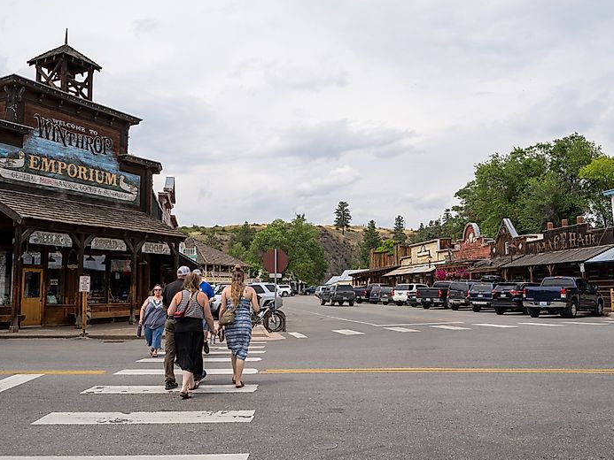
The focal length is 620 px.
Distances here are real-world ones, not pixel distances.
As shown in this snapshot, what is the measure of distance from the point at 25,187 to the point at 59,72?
6.31 m

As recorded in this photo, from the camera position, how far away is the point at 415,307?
147ft

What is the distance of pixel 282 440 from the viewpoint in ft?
20.2

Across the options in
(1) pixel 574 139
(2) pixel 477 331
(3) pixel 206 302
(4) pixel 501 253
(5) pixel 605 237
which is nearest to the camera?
(3) pixel 206 302

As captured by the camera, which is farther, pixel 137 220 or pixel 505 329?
pixel 137 220

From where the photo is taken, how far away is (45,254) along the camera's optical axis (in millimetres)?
22689

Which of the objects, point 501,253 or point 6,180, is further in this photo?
point 501,253

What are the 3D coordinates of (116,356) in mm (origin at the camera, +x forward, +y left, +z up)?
(13558, 4120, -2752)

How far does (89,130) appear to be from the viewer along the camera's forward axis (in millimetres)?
24731

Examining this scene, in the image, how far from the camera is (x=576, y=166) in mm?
63114

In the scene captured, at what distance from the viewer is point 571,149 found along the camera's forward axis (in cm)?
6407

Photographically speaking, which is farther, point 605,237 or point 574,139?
point 574,139

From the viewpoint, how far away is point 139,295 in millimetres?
27560

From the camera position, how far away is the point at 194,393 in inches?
348

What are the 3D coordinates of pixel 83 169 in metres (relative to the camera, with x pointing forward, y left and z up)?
(24.32, 8.67, 2.36)

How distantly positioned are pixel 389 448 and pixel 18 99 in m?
20.5

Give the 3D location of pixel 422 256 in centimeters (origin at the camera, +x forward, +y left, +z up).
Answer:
(6441, -1194, -271)

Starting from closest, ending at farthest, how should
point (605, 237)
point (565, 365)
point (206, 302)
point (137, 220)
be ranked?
point (206, 302)
point (565, 365)
point (137, 220)
point (605, 237)

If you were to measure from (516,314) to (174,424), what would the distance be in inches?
1116

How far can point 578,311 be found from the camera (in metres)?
31.1

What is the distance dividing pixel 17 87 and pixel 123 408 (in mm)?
17538

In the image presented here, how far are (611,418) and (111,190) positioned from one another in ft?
73.2

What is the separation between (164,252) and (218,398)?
20414 mm
